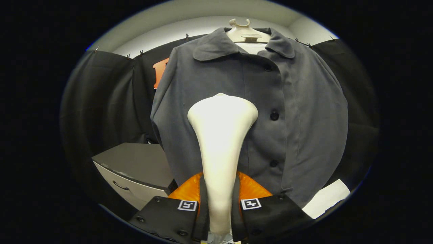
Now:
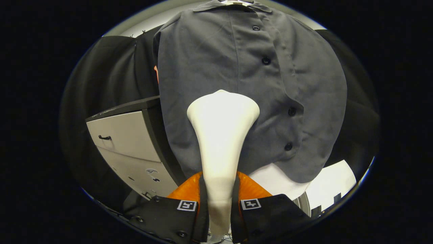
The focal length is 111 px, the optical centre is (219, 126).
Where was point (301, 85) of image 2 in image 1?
[299, 172]
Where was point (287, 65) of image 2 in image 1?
[292, 160]
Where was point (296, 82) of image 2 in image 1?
[295, 172]
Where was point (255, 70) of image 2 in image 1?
[263, 171]
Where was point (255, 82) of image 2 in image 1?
[261, 180]
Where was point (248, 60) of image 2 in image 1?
[259, 163]
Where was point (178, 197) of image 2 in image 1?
on the gripper
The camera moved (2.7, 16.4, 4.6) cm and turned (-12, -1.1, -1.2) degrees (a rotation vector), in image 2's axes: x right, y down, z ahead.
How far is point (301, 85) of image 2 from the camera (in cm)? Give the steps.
Match in image 1: (299, 172)
Lens distortion: too large to triangulate
Estimated depth: about 14.5 cm
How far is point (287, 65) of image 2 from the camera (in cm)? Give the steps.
Match in image 1: (292, 160)
Lens distortion: too large to triangulate
Estimated depth: about 13.8 cm
